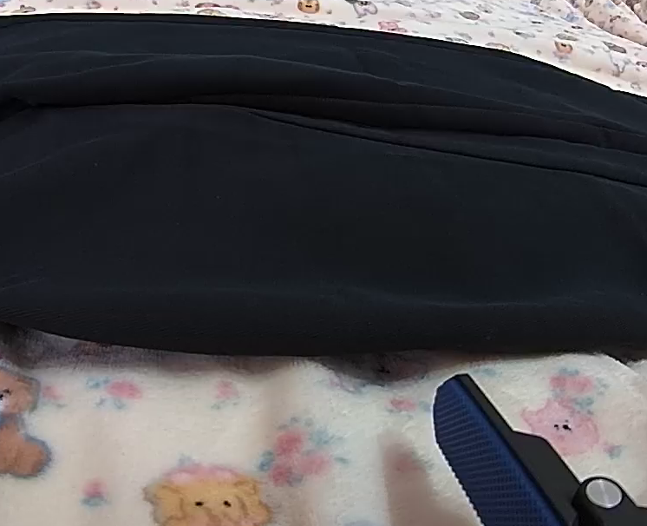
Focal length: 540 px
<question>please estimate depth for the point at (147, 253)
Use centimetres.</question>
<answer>I'd say 18 centimetres.</answer>
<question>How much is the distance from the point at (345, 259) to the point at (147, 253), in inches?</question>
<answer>They're about 3 inches apart.</answer>
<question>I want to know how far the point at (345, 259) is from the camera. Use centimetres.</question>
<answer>The camera is 19 centimetres from the point at (345, 259).</answer>
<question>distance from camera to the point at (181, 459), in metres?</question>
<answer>0.11 metres.</answer>
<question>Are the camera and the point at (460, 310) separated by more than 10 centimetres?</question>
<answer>Yes.</answer>
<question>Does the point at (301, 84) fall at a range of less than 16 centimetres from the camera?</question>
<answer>No.</answer>
